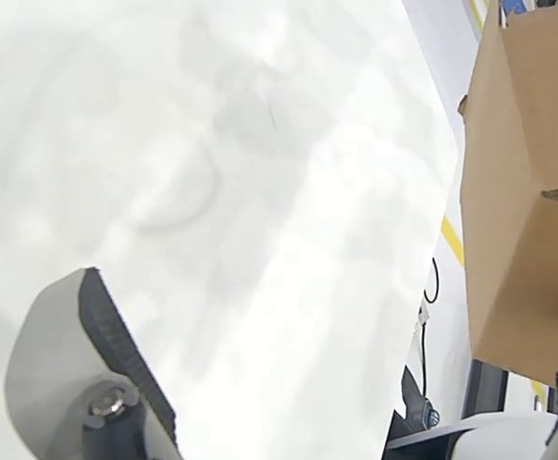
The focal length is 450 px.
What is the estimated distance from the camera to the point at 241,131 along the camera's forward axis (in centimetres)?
34.6

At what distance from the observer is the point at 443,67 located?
2.28m

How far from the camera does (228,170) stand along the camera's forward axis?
1.089 feet

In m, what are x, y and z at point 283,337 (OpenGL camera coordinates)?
(0.003, -0.084, -0.346)

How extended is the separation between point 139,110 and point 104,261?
9.4 cm

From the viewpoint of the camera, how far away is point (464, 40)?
2.57 meters

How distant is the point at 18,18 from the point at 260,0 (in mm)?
196

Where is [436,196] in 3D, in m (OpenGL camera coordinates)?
(0.221, 0.049, -0.611)

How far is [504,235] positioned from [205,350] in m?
0.22

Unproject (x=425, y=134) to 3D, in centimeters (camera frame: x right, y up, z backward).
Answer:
(20.1, 13.3, -60.6)

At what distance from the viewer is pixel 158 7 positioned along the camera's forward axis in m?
0.31

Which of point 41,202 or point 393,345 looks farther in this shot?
point 393,345

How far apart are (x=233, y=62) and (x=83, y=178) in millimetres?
152

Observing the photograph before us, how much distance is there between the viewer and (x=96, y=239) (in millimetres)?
254

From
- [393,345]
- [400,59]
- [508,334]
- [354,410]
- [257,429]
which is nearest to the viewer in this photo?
[508,334]

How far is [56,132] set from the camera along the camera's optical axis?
0.25 metres

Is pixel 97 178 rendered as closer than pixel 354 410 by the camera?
Yes

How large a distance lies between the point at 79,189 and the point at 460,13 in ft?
9.50

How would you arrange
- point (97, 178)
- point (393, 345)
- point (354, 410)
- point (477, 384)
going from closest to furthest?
point (97, 178) → point (354, 410) → point (393, 345) → point (477, 384)

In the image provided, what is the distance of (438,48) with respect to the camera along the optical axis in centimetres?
225.4

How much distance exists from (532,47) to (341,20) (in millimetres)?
396

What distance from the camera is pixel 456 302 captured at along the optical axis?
1.97m

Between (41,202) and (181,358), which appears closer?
(41,202)
